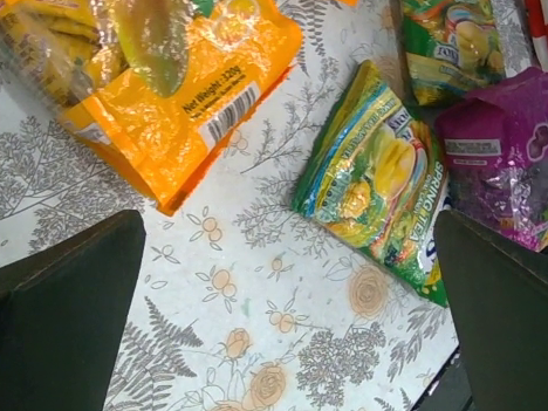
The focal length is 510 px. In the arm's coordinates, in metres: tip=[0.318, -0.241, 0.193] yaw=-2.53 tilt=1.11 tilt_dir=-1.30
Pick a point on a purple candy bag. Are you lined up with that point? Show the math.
Purple candy bag: pixel (512, 172)
Where the gripper would land if lowered straight down: (125, 217)
Offset right in the image ≈ 0.267 m
Offset up in the image ≈ 0.035 m
Image right, in the arm's axes = (cos(yaw), sin(yaw)) = (cos(-2.53), sin(-2.53)) = (-0.819, -0.574)
Image up, in the arm's axes = (-sin(yaw), cos(yaw)) = (0.574, -0.819)
Move = offset right × image right + offset up × image up = 0.267 × (-0.819, -0.574) + 0.035 × (0.574, -0.819) = (-0.199, -0.182) m
Goal = tip + move = (0.318, -0.241) + (-0.199, -0.182) = (0.119, -0.423) m
Distance to move = √((-0.199)² + (-0.182)²) = 0.270 m
Lined up (within 0.02 m)? 0.270 ≥ 0.02, so no
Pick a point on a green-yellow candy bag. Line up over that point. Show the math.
Green-yellow candy bag: pixel (374, 180)
Where the gripper would land if lowered straight down: (125, 217)
Offset right in the image ≈ 0.170 m
Offset up in the image ≈ 0.028 m
Image right, in the arm's axes = (cos(yaw), sin(yaw)) = (cos(-2.53), sin(-2.53)) = (-0.819, -0.574)
Image up, in the arm's axes = (-sin(yaw), cos(yaw)) = (0.574, -0.819)
Move = offset right × image right + offset up × image up = 0.170 × (-0.819, -0.574) + 0.028 × (0.574, -0.819) = (-0.123, -0.121) m
Goal = tip + move = (0.318, -0.241) + (-0.123, -0.121) = (0.195, -0.362) m
Distance to move = √((-0.123)² + (-0.121)²) = 0.173 m
Lined up before moving (within 0.02 m)? 0.173 ≥ 0.02, so no
